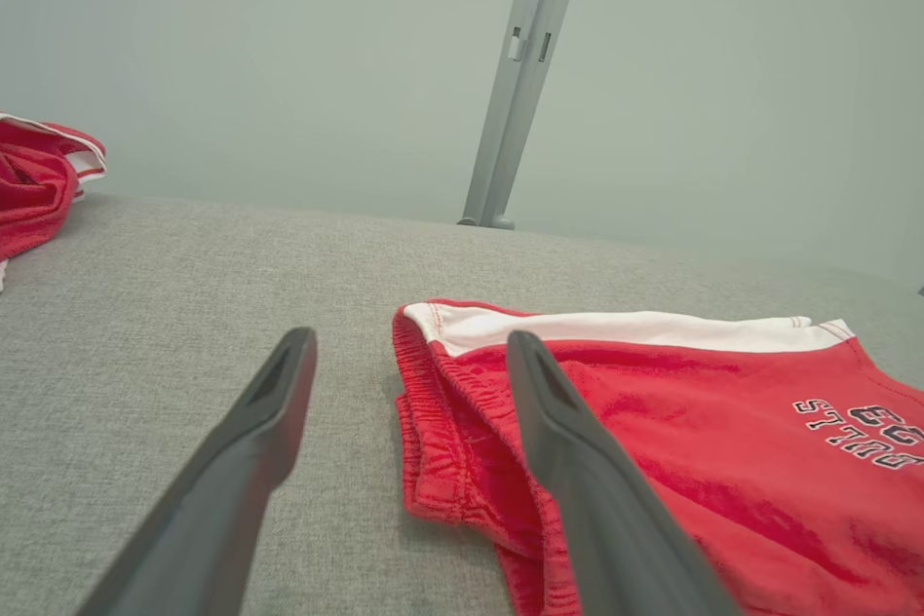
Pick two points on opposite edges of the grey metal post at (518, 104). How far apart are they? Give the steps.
True size ≈ 6.9 cm
Opposite edges: (490, 97), (536, 109)
Size in pixels = √((536 − 490)² + (109 − 97)²) = 48 px
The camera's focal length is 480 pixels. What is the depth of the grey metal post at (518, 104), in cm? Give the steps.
Distance from the camera = focal length × true size / size in pixels = 480 × 6.9 / 48 = 69.0 cm
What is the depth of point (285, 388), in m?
0.084
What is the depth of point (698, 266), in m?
0.417
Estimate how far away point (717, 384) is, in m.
0.253
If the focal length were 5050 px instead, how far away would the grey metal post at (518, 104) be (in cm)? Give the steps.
Distance from the camera = focal length × true size / size in pixels = 5050 × 6.9 / 48 = 725.9 cm
